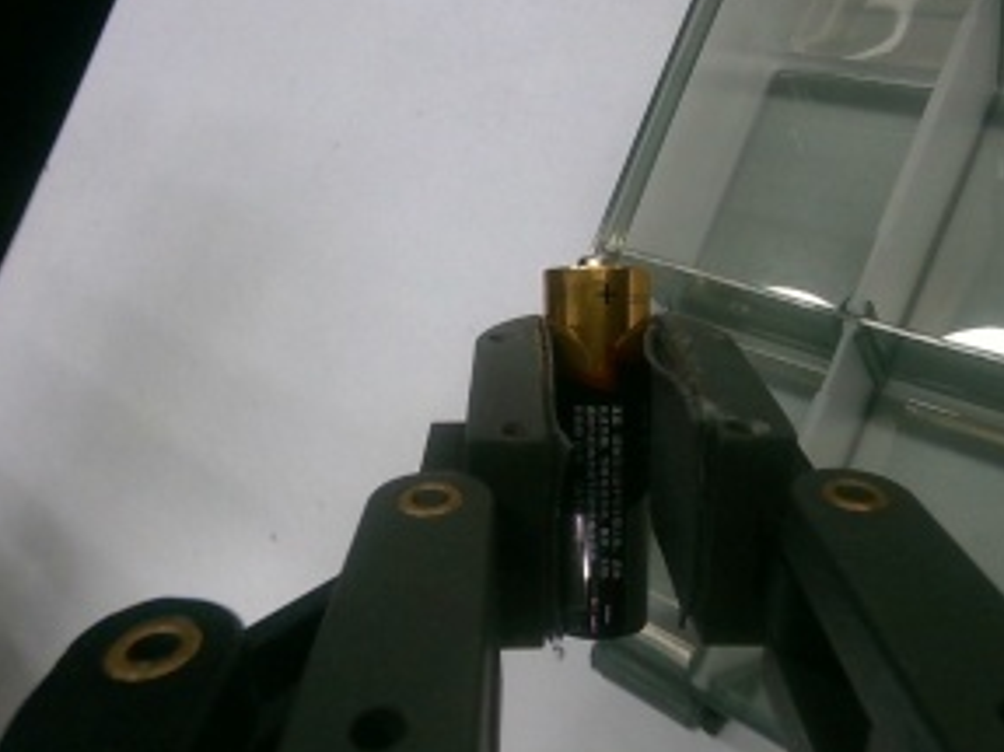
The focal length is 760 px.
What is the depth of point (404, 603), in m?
0.059
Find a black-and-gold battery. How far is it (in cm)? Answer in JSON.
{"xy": [596, 288], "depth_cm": 9.9}
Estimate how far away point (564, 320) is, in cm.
10.0
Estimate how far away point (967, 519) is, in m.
0.140
